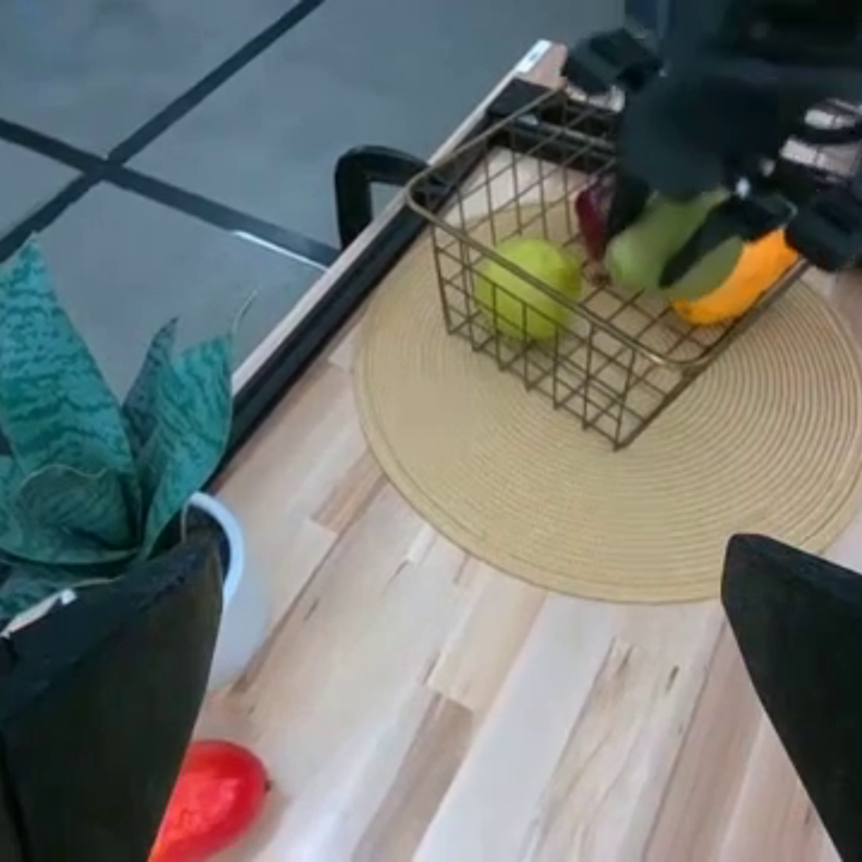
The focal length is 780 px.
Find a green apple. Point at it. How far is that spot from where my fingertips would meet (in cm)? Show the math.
Where the fingertips would meet: at (474, 574), depth ≈ 11.0 cm
Green apple: at (508, 295), depth ≈ 52.9 cm
Forward = object depth − fingertip depth = 52.9 − 11.0 = 41.9 cm
Right of the fingertips ≈ 6.3 cm
Down from the fingertips ≈ -11.7 cm
Total distance = √(forward² + right² + down²) = √(41.9² + 6.3² + (-11.7)²) = 44.0 cm
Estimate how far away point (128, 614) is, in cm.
8.1
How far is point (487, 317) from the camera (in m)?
0.596
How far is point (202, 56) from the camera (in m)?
2.598
